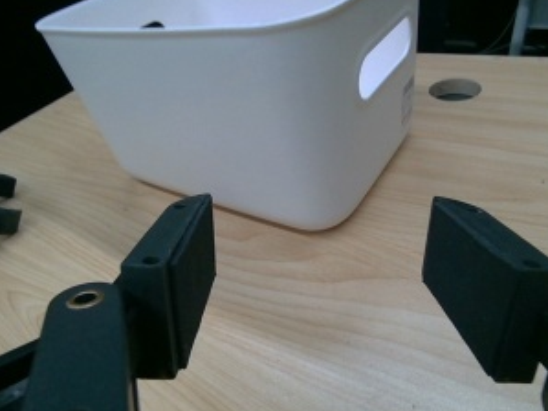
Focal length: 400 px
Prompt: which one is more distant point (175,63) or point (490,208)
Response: That's point (490,208).

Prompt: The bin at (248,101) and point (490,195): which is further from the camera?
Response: Point (490,195).

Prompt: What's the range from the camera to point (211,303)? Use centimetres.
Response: The camera is 25.8 centimetres from point (211,303).

